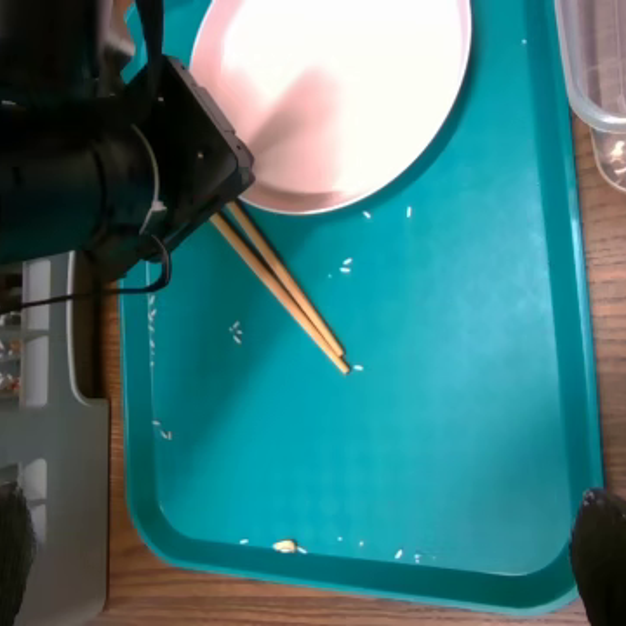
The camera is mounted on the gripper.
Q: Teleop check — nudging the hand 10 centimetres forward, would it still be short of the thin light-wood chopstick at <247, 225>? Reply YES or NO.
A: YES.
Q: Which side of the fingers is the thin light-wood chopstick at <247, 225> on, and how far over?
A: Left by 3.6 centimetres.
